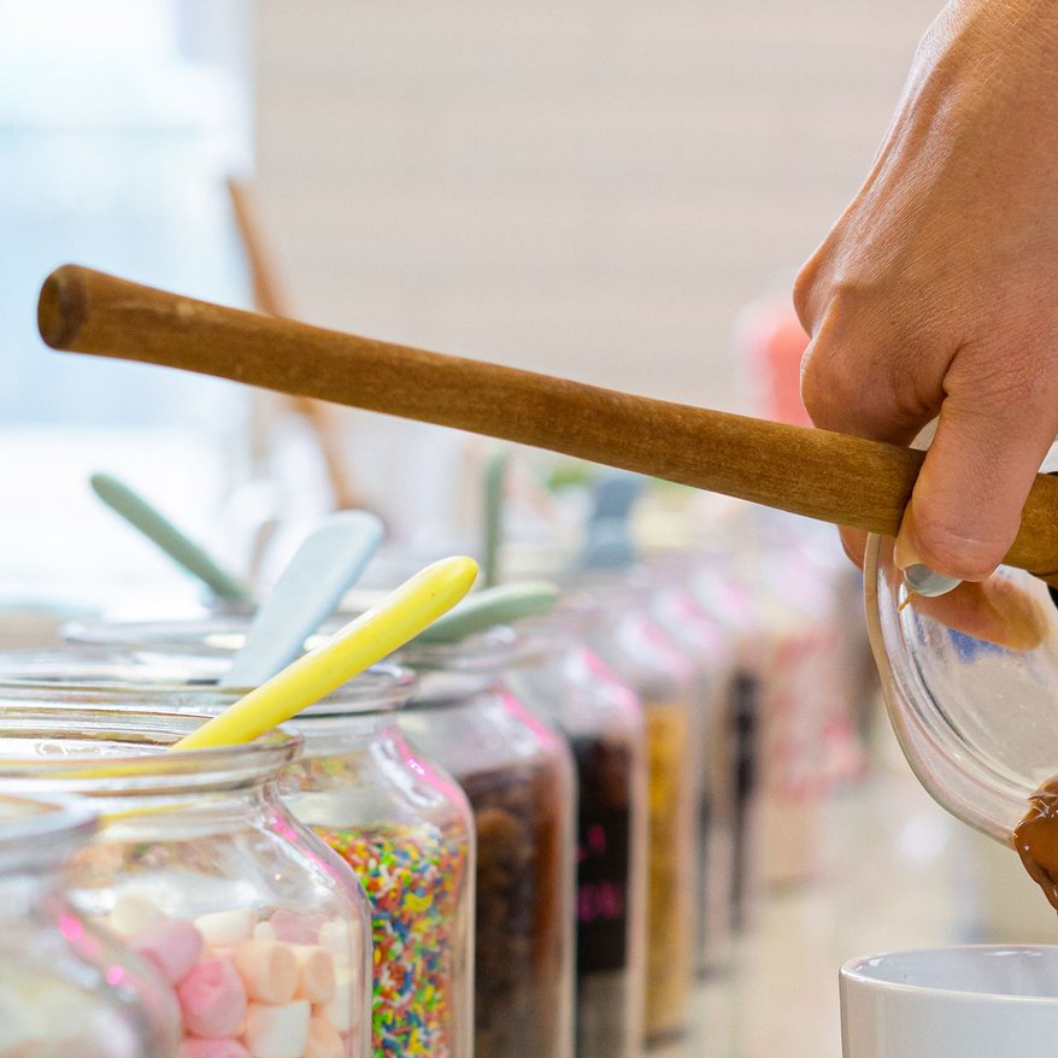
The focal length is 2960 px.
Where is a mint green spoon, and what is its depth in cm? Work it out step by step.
Position in the image: (169, 539)
Opposite edges: (92, 475), (253, 603)
Apparent size = √((253 - 92)² + (603 - 475)²) = 206 px
Real size ≈ 6.4 cm
Distance = focal length · real size / apparent size = 2960 · 6.4 / 206 = 92.0 cm
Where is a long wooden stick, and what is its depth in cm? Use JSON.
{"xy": [574, 422], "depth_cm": 65.9}
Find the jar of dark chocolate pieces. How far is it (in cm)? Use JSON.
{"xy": [599, 857], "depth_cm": 99.5}
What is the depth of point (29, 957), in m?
0.580
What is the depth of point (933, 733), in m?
0.801
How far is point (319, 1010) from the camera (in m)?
0.677
